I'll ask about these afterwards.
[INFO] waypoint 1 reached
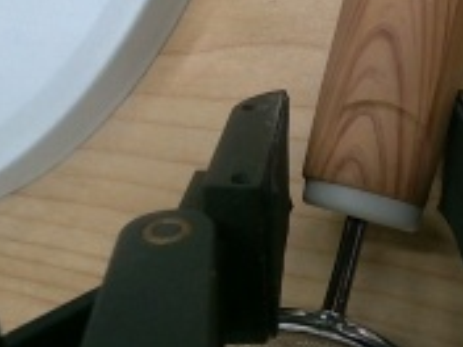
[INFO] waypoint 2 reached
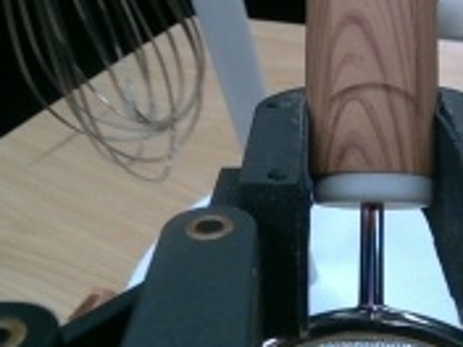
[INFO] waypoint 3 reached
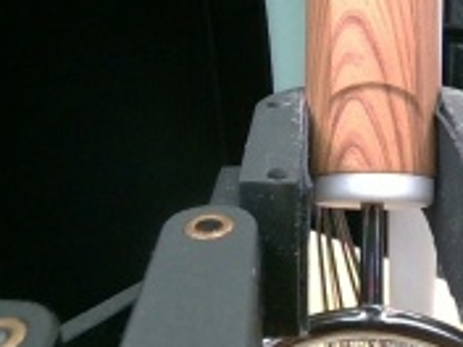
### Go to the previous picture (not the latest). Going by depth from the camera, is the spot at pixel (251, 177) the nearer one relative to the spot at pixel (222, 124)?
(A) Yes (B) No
(A) Yes

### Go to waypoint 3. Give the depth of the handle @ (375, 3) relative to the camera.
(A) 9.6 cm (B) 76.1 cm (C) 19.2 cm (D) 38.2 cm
(A) 9.6 cm

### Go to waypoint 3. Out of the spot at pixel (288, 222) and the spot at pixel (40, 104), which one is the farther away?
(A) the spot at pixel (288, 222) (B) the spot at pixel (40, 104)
(B) the spot at pixel (40, 104)

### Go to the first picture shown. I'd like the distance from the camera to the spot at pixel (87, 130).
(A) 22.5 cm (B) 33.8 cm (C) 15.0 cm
(C) 15.0 cm

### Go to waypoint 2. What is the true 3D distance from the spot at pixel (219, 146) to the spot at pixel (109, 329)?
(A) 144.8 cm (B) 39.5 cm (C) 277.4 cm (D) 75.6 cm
(B) 39.5 cm

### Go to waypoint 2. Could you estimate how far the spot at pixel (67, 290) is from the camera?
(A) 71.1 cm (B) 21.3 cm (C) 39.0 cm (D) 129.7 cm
(C) 39.0 cm

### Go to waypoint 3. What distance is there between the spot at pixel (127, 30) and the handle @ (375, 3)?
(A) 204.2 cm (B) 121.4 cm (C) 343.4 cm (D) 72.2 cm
(B) 121.4 cm

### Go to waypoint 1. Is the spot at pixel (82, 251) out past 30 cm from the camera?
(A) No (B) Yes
(A) No

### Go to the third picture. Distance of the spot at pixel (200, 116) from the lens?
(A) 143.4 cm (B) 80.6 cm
(A) 143.4 cm

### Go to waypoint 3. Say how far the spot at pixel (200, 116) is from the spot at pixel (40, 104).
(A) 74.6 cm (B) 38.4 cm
(B) 38.4 cm

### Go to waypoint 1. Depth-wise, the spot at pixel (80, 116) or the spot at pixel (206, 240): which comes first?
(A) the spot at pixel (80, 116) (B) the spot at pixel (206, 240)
(B) the spot at pixel (206, 240)

